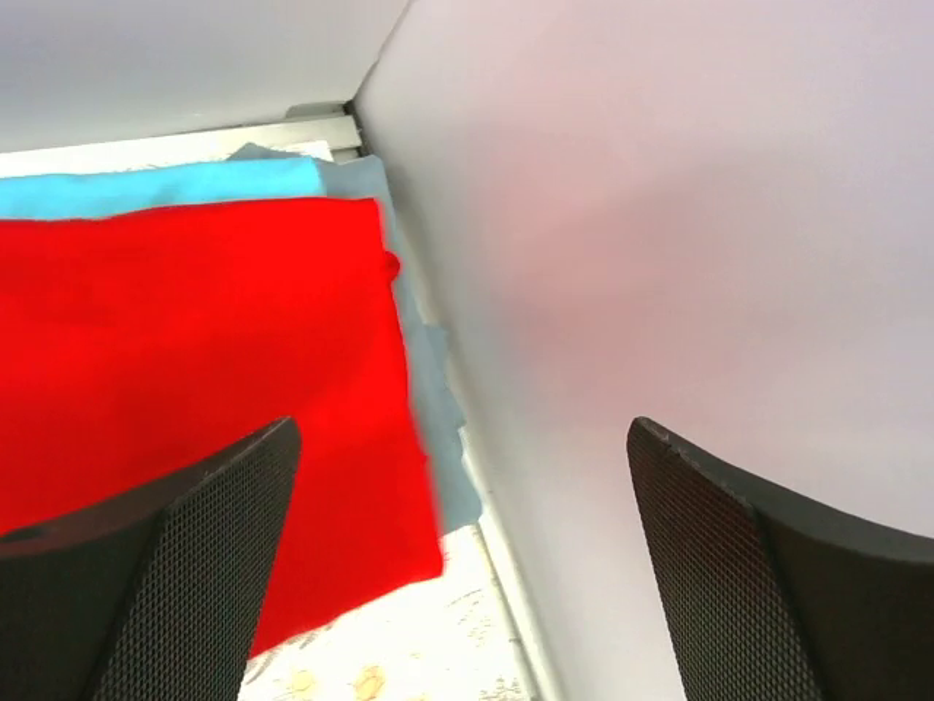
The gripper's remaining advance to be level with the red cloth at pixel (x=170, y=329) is 8.0cm.
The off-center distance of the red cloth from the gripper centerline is 12.3cm left.
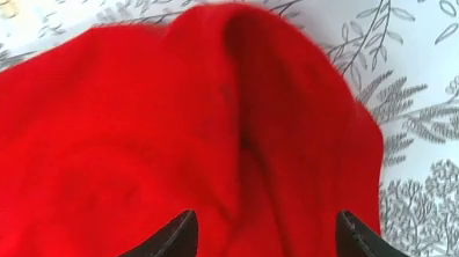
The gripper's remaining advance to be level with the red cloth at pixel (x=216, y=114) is 4.1cm.
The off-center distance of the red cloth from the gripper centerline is 1.9cm left.
